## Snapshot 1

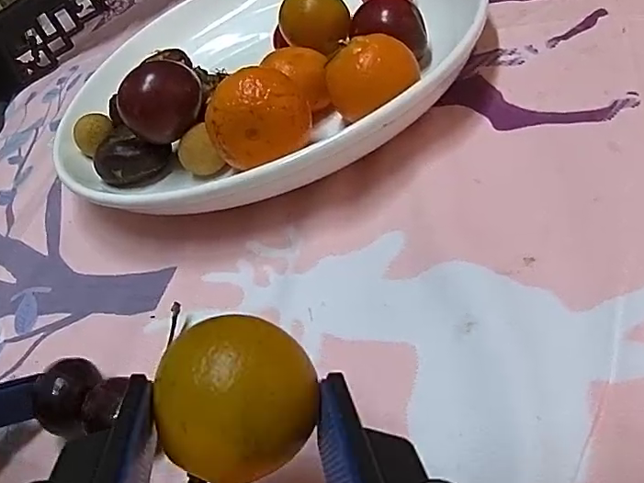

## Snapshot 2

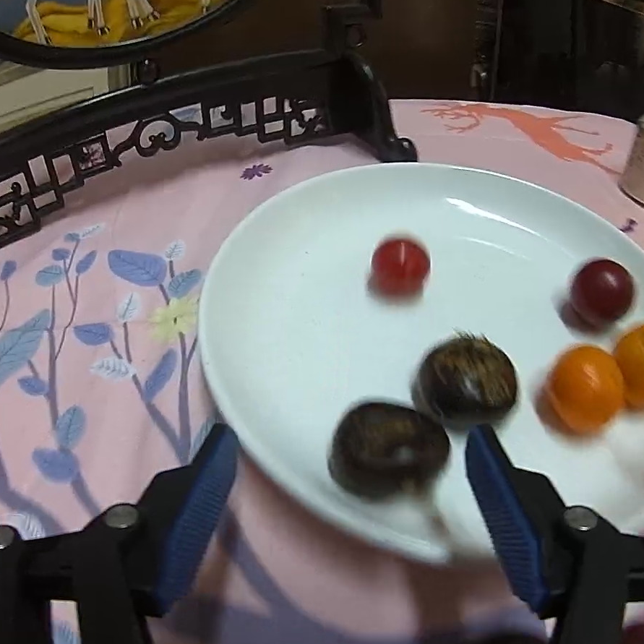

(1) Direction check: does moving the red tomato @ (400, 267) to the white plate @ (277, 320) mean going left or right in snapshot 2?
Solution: left
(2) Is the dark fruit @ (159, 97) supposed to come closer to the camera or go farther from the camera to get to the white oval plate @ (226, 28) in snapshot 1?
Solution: farther
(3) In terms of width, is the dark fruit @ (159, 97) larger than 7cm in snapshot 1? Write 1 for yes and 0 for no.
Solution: 0
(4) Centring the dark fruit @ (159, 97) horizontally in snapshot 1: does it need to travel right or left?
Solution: right
